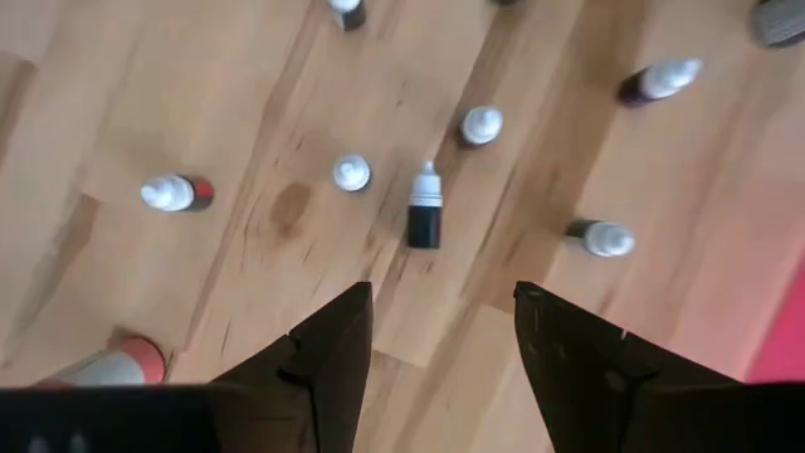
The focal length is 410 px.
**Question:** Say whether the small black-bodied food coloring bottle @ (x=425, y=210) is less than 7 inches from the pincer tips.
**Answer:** Yep.

